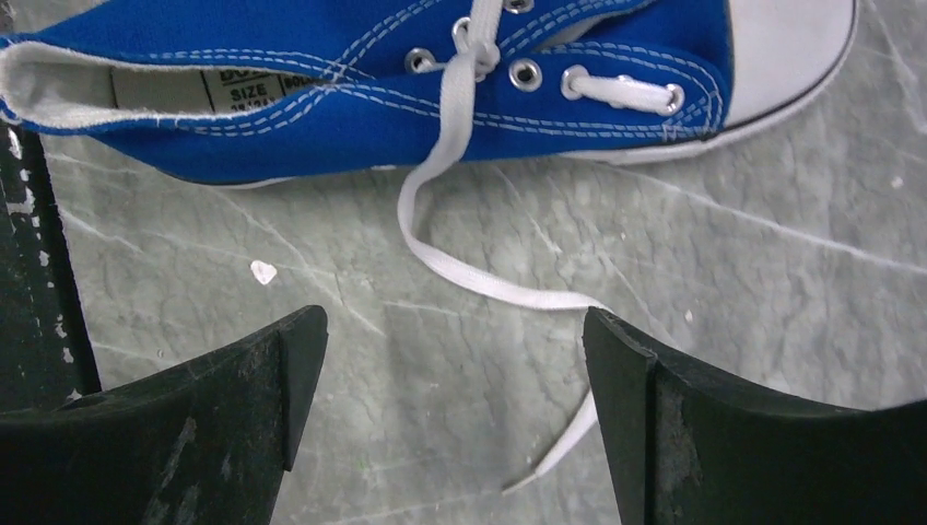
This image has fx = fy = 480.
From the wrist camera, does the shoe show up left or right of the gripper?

left

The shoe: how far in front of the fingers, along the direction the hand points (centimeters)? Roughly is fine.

6 cm

